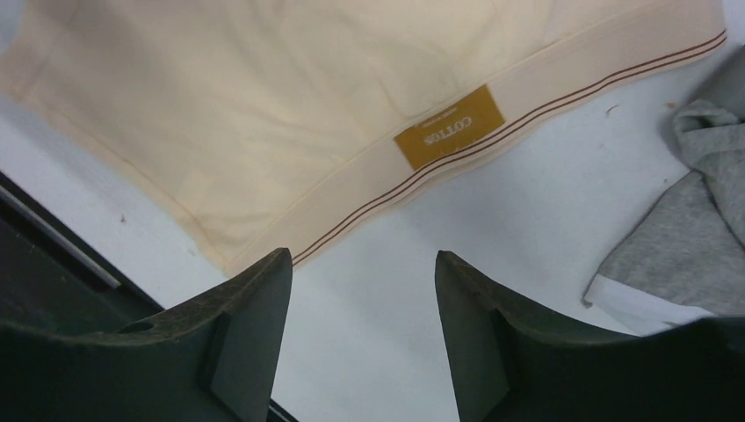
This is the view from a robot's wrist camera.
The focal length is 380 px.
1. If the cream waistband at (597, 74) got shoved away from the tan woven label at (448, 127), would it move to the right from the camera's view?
Yes.
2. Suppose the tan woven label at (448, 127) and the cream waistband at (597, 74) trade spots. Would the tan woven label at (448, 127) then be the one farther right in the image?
Yes.
